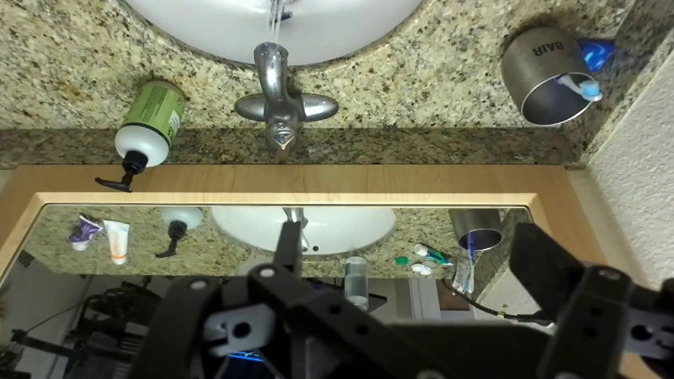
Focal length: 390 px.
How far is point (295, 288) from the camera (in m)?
0.107
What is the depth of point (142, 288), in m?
2.686
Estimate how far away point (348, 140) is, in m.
0.618
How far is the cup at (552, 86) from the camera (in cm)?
47.5
